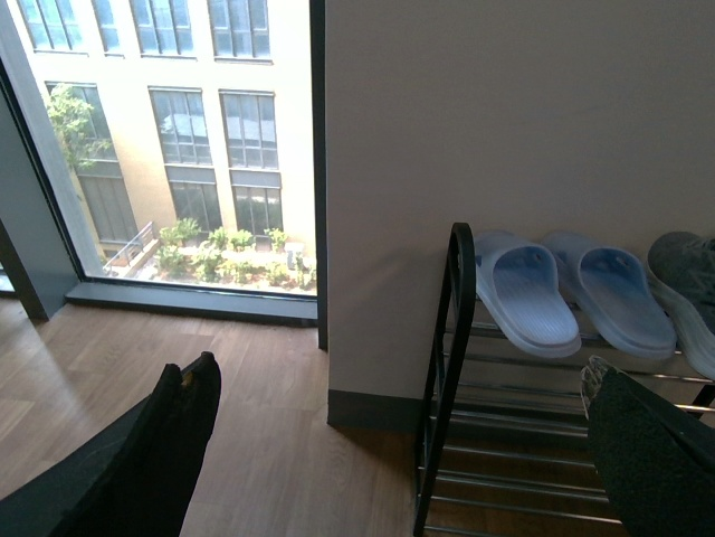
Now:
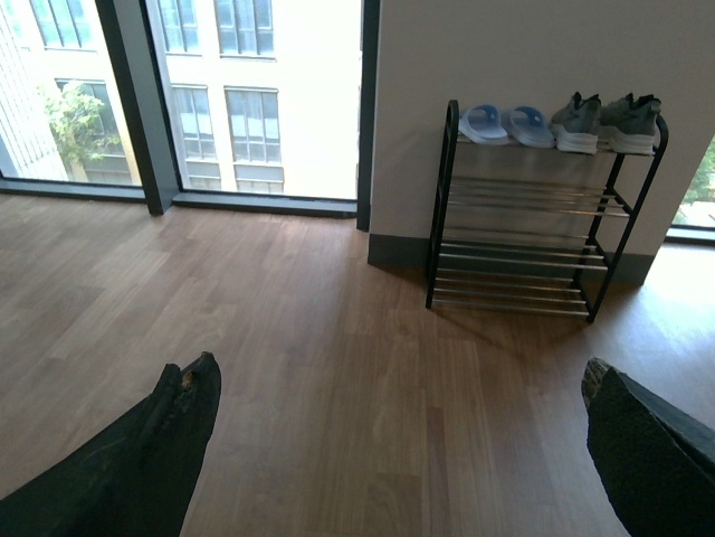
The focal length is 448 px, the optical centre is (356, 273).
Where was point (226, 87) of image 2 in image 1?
[224, 89]
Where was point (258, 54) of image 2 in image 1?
[254, 56]
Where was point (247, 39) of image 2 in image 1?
[245, 41]
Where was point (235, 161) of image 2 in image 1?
[234, 163]
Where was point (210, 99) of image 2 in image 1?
[209, 101]
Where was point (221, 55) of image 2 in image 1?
[220, 57]
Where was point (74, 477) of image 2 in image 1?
on the gripper
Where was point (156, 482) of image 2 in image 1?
on the gripper
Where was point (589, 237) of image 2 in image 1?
hidden
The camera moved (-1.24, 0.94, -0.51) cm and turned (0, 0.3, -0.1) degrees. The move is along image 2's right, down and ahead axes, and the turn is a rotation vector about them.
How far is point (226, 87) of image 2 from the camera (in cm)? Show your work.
Match in image 1: (224, 89)
Lens distortion: small
With the camera's turn undone = (224, 89) rotated by (0, -0.3, 0.1) degrees = (222, 88)
Parallax in x = 222 - 226 = -4 px, too small to triangulate
Estimated depth ≈ 164.1 cm
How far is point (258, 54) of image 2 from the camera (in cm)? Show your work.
Match in image 1: (254, 56)
Lens distortion: small
With the camera's turn undone = (254, 56) rotated by (0, -0.3, 0.1) degrees = (252, 56)
Parallax in x = 252 - 258 = -6 px, too small to triangulate
Estimated depth ≈ 156.6 cm
